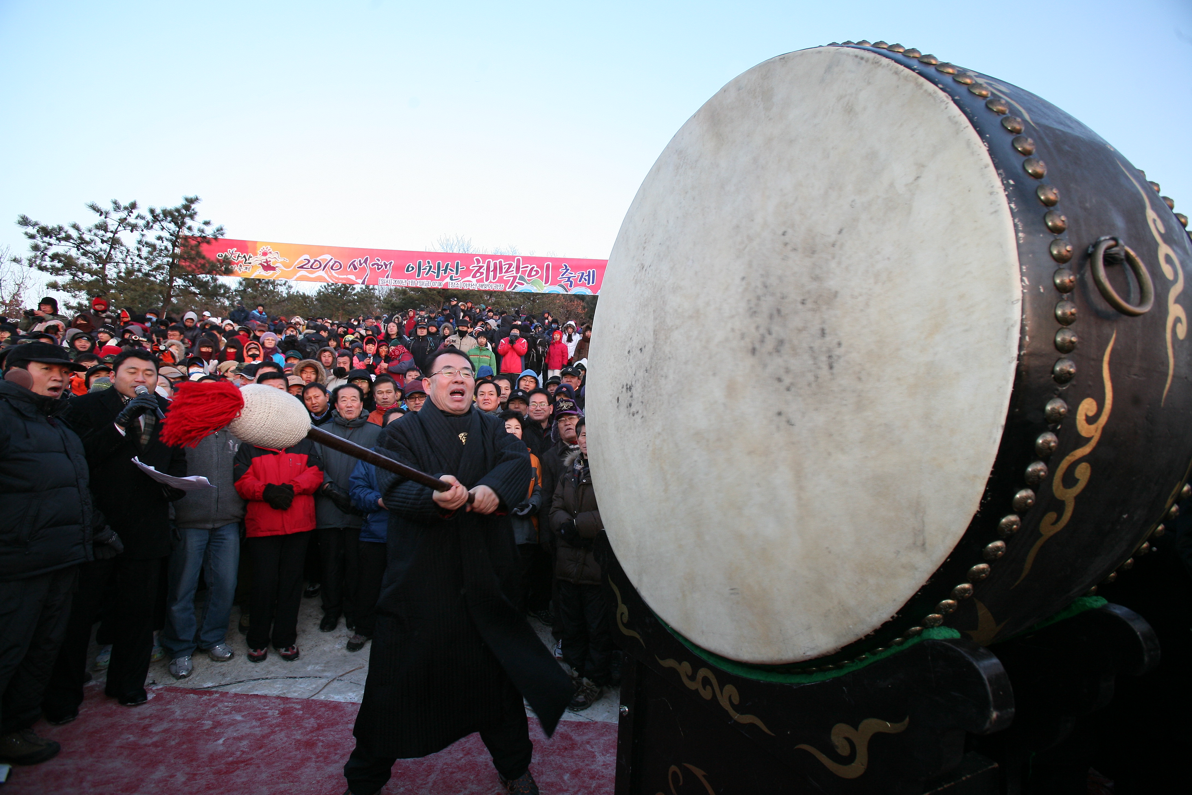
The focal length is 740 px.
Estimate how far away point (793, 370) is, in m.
1.217
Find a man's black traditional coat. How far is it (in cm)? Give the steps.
Pixel: (453, 597)
Endpoints: (449, 744), (453, 418)
Apparent span = √((453 - 449)² + (744 - 418)²) = 326 px
Physical span ≈ 113.9 cm
Distance = focal length × physical span / apparent span = 740 × 113.9 / 326 = 258.5 cm
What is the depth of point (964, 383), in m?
1.010
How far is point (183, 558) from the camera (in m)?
3.790
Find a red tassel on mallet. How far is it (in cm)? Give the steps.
Pixel: (200, 411)
Endpoints: (161, 436), (237, 388)
Apparent span = √((237 - 161)² + (436 - 388)²) = 90 px
Physical span ≈ 21.2 cm
Distance = focal length × physical span / apparent span = 740 × 21.2 / 90 = 174.3 cm
